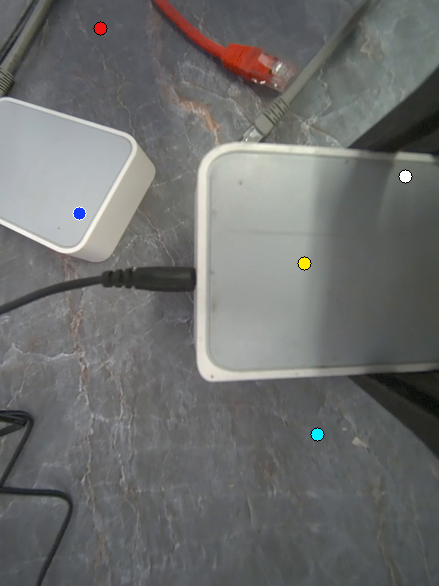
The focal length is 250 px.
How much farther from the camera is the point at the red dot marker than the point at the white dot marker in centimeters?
8.9 cm

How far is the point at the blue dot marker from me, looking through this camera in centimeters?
12.1 cm

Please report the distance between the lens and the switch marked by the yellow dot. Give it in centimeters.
6.9 cm

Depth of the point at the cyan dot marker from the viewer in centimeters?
11.7 cm

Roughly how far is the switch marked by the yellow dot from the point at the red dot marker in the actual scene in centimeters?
22.7 cm

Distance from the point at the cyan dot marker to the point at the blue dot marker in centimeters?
14.8 cm

